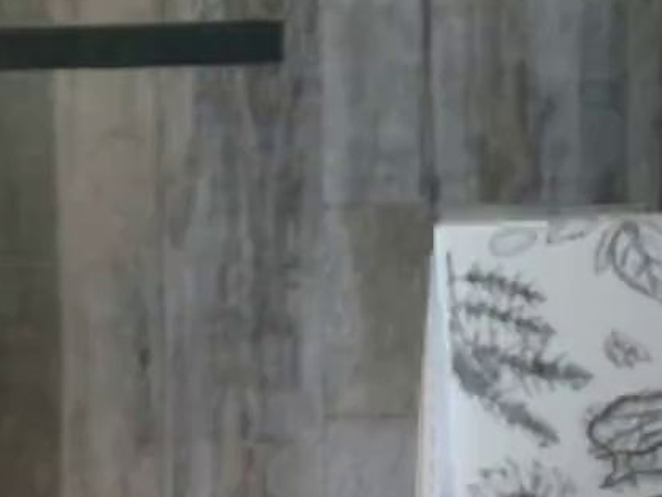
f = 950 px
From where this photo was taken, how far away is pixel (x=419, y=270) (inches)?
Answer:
16.7 inches or so.
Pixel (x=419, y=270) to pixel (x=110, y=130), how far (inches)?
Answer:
Close to 5.9 inches.
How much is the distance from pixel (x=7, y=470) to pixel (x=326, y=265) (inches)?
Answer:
6.8 inches or so.
